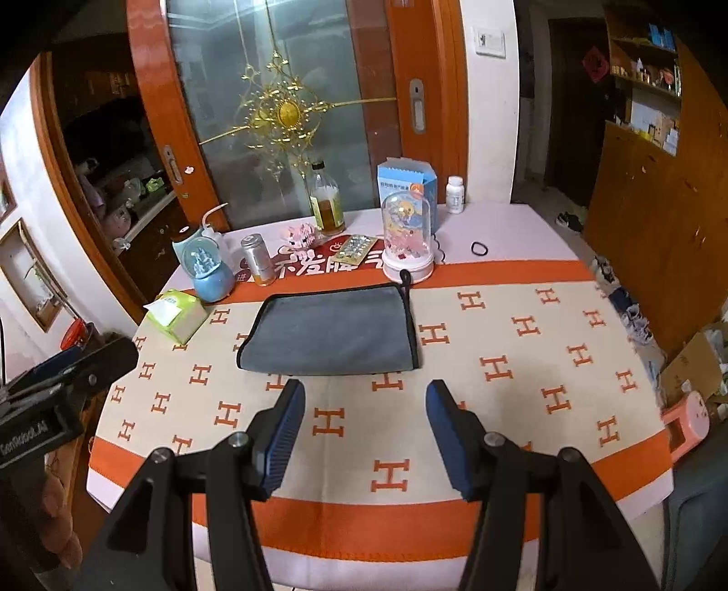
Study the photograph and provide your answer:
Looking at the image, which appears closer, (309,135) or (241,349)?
(241,349)

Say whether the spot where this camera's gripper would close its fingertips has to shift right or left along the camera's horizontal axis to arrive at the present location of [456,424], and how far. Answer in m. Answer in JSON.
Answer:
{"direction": "right", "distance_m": 0.033}

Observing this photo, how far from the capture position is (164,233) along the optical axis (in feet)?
4.64

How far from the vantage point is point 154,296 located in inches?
52.12

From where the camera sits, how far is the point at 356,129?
0.66 m

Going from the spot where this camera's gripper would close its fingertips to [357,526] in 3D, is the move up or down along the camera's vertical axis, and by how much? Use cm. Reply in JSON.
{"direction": "down", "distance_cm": 22.7}

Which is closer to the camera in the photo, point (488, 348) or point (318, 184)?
point (488, 348)

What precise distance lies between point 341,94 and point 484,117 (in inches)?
15.58

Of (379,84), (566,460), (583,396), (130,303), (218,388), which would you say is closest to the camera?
(566,460)

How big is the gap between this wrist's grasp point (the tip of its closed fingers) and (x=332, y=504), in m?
0.27

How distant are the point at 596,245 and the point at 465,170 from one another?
1.76 m

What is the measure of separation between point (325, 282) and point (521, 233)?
1.713 feet

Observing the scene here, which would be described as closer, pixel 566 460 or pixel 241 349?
pixel 566 460

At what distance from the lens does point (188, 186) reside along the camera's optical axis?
28.93 inches

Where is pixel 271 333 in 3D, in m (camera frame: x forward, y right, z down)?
(0.485, -0.169, 0.038)

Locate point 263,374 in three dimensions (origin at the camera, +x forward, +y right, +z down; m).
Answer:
(0.442, -0.172, 0.104)

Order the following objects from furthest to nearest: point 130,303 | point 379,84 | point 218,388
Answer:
point 130,303
point 379,84
point 218,388

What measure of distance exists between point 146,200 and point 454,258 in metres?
1.85

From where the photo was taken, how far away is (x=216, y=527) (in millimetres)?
47

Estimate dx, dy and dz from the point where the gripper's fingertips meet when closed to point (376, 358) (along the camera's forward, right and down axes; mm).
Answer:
(289, 17, 33)

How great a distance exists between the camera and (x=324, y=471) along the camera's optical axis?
325mm

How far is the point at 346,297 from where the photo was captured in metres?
0.53

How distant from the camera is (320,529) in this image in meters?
0.27

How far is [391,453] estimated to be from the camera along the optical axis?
0.33 metres

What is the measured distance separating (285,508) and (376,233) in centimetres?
62.8

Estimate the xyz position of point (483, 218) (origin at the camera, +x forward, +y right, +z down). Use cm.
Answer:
(69.9, 33.1, -26.4)

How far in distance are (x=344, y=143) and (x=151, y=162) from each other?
220.6 cm
